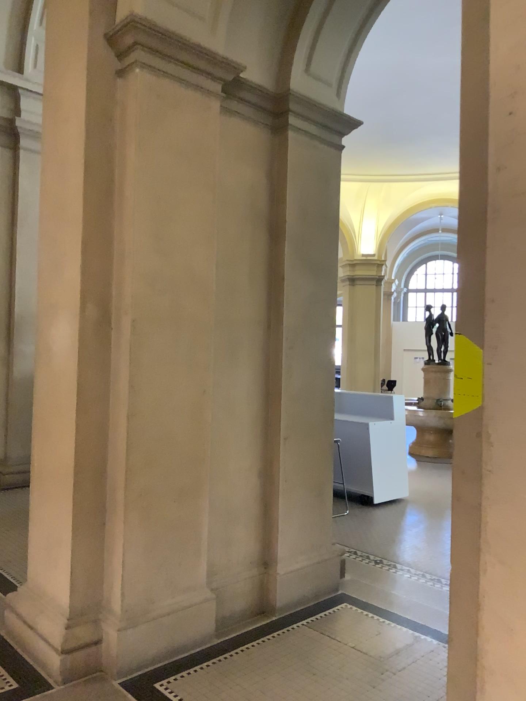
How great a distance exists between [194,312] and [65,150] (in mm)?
1093

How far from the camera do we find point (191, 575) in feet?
10.3

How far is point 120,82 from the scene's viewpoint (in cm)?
292

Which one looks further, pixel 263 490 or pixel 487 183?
pixel 263 490

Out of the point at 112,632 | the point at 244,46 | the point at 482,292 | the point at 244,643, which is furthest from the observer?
the point at 244,46

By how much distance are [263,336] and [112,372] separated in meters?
1.06

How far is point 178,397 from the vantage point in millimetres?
3086

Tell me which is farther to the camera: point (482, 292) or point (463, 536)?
point (482, 292)

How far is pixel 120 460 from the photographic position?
296cm

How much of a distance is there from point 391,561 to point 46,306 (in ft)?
10.4

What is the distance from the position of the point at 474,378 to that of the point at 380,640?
2311 millimetres

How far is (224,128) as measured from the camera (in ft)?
11.3

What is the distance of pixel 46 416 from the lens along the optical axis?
301 centimetres

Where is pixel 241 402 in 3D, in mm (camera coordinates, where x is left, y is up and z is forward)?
(127, -365, 3566)

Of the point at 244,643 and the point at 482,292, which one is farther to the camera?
the point at 244,643

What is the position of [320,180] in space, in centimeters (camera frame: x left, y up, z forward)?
(-38, 106, 383)

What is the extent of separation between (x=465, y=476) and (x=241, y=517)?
2327 mm

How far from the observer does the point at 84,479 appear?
2.98m

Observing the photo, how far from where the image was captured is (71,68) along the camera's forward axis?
10.2 feet

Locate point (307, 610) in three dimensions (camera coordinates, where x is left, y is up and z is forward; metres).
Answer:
(-0.28, -1.66, 3.62)

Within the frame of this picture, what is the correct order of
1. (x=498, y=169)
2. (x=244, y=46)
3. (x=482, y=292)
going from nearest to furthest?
1. (x=498, y=169)
2. (x=482, y=292)
3. (x=244, y=46)

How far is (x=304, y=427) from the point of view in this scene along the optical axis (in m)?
3.79

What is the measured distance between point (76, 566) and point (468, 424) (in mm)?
2277
